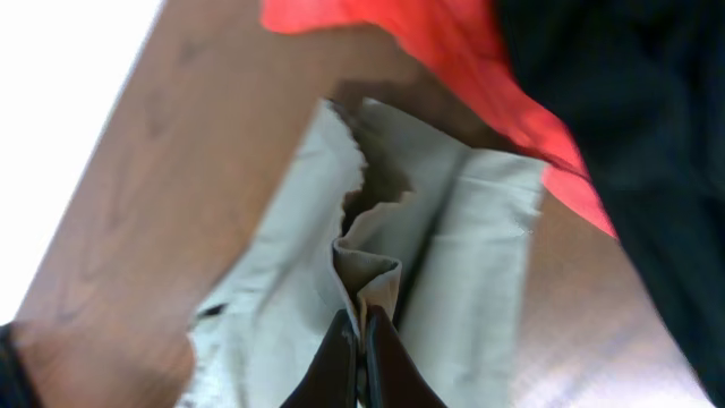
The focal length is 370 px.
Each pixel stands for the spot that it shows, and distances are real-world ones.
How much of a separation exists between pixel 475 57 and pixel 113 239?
1.497 feet

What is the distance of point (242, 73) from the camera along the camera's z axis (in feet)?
1.11

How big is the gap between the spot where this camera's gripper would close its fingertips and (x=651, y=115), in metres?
0.15

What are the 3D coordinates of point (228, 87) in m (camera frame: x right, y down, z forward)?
(-0.124, -0.109, 0.347)

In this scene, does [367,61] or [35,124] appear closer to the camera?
[367,61]

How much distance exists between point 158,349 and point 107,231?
0.17m

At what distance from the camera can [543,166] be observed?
0.683ft

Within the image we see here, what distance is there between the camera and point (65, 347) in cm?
51.2

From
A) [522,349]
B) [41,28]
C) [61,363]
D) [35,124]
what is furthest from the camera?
[61,363]

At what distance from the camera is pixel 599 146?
0.600 feet

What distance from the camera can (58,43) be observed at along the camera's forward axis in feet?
1.20

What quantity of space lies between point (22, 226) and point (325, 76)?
0.48 meters

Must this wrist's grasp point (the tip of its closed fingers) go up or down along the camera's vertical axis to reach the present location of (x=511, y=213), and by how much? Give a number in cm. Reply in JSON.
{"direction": "up", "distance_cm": 2.8}

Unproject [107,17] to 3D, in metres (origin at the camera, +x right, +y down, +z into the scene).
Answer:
(-0.263, -0.192, 0.379)

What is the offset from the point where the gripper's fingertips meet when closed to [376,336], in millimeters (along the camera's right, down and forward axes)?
(4, -7, -19)

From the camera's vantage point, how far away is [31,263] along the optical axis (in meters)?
0.54

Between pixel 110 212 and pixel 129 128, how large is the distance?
0.11 m

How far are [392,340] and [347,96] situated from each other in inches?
9.29

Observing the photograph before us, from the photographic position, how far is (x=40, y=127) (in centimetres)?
41.0

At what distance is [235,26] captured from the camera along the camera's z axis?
0.34 m

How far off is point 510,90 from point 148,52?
15.57 inches

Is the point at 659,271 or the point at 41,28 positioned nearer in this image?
the point at 659,271

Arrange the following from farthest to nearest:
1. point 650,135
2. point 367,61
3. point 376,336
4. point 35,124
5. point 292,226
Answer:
1. point 35,124
2. point 292,226
3. point 367,61
4. point 650,135
5. point 376,336

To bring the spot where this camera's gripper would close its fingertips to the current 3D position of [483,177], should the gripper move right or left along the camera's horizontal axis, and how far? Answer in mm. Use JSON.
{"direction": "right", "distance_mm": 75}

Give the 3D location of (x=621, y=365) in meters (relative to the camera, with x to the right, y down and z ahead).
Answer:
(0.140, 0.087, 0.195)

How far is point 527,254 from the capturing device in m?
0.22

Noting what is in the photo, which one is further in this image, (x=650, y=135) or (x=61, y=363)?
(x=61, y=363)
